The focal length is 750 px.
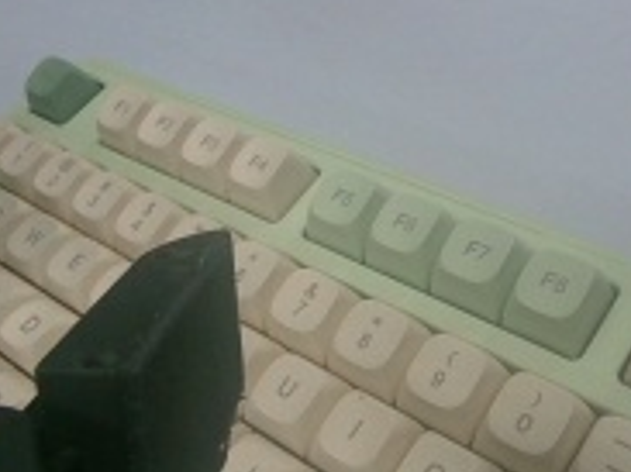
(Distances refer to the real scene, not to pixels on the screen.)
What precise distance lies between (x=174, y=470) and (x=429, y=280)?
9.8 centimetres

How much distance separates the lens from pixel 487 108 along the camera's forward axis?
0.25 m

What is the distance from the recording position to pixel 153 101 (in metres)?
0.23

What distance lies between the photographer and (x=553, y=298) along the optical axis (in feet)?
0.48

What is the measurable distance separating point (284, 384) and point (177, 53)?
0.654 ft

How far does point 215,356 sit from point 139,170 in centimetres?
14.1

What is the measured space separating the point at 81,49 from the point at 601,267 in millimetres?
260

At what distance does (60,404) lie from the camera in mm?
72

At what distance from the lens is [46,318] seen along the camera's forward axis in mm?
193

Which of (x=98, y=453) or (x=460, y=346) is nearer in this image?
(x=98, y=453)

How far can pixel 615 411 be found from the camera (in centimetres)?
13.6

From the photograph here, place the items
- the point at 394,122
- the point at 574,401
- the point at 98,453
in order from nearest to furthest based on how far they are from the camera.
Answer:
the point at 98,453 < the point at 574,401 < the point at 394,122

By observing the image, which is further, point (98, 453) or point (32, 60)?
point (32, 60)

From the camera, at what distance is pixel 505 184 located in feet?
0.74

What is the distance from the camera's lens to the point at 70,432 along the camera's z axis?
0.07 m

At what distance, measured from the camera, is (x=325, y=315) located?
163 millimetres

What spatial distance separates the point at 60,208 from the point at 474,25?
6.34 inches

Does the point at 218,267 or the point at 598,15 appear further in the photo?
the point at 598,15

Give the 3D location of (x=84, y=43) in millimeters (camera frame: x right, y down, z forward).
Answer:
(-98, -82, 344)

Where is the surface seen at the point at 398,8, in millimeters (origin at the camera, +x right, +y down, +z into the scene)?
(34, -90, 302)

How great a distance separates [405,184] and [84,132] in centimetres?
11.1

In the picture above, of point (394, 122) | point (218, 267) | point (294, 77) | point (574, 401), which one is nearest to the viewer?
point (218, 267)

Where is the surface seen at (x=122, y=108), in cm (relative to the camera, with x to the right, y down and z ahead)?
(-5.5, -3.7, 23.2)
